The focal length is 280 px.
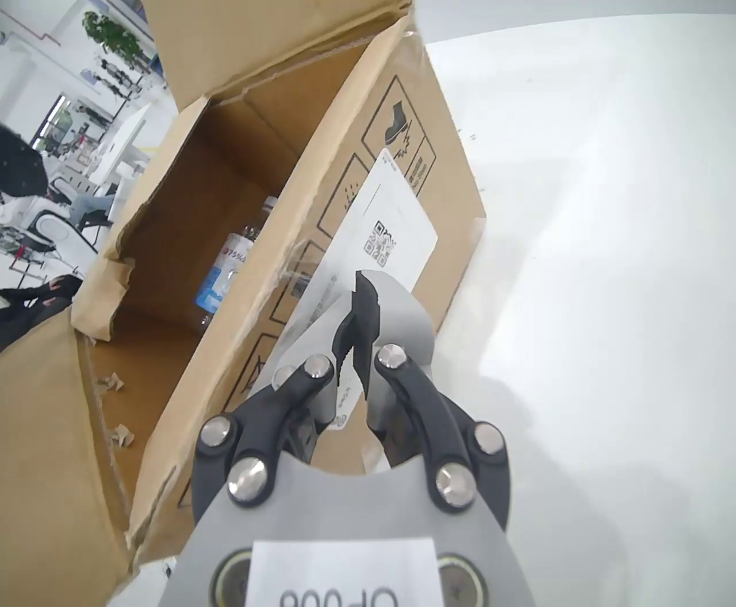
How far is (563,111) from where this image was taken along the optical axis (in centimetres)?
21.6

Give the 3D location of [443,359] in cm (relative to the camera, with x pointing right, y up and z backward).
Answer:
(6.0, -4.7, -19.5)

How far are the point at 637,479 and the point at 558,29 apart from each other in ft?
1.261

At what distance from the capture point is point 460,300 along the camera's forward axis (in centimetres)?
20.6

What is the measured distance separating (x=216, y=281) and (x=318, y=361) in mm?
254

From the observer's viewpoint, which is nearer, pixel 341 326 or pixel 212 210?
pixel 341 326

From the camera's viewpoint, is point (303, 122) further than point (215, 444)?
Yes

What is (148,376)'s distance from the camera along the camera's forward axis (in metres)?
0.219

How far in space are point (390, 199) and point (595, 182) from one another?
0.547ft

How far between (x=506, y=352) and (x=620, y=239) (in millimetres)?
103

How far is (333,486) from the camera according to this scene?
5.7 centimetres

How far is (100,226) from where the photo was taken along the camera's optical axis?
10.774ft

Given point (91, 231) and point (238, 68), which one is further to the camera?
point (91, 231)

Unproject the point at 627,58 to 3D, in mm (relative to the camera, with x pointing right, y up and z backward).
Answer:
(228, 199, -198)

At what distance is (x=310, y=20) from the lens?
12.9 centimetres

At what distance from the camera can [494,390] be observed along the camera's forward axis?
169 mm

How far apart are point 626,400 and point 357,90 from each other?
196 mm

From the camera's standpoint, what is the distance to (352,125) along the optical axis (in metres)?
0.102

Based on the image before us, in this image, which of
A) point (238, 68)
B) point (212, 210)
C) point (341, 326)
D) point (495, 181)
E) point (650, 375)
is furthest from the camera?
point (212, 210)

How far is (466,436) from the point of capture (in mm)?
68

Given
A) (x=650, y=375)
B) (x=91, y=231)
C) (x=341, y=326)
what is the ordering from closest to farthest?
(x=341, y=326)
(x=650, y=375)
(x=91, y=231)

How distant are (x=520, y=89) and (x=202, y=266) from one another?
0.378 m

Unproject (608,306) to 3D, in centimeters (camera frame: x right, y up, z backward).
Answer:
(14.8, -0.7, -15.3)
